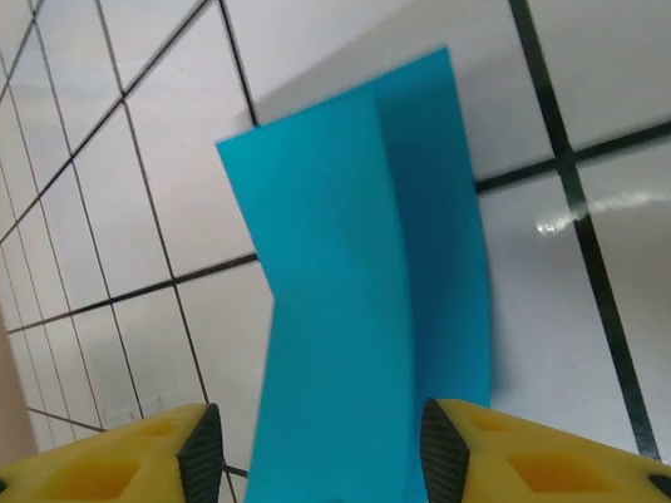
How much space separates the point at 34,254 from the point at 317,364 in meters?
0.395

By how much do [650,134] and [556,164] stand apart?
0.061 feet

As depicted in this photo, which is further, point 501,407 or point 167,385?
point 167,385

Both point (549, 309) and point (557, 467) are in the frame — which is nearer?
point (557, 467)

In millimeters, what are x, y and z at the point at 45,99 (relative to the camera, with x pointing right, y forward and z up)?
(-206, 338, 108)

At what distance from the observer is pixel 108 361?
1.163 feet

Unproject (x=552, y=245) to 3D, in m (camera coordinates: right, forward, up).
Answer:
(0.050, 0.116, 0.001)

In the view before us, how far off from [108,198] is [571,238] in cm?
26.4

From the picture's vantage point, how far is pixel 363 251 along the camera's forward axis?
0.478 ft

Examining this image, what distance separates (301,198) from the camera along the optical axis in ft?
0.524

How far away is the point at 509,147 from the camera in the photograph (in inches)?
4.64

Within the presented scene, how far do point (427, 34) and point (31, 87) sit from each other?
34.6cm

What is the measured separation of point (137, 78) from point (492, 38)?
0.186m

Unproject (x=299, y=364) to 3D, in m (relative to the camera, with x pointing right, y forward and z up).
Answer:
(-0.013, 0.170, -0.039)

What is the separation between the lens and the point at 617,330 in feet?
0.361

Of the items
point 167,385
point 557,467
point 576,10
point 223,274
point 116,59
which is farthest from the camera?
point 167,385

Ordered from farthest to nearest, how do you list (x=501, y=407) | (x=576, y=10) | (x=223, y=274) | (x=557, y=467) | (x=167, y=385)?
(x=167, y=385), (x=223, y=274), (x=501, y=407), (x=576, y=10), (x=557, y=467)

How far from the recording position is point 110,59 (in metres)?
0.253

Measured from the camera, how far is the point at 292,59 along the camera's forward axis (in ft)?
0.528

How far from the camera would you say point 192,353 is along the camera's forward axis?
256mm

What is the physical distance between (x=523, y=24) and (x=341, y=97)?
55mm

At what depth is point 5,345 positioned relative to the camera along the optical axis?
2.093 feet

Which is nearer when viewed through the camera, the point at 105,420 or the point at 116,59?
the point at 116,59
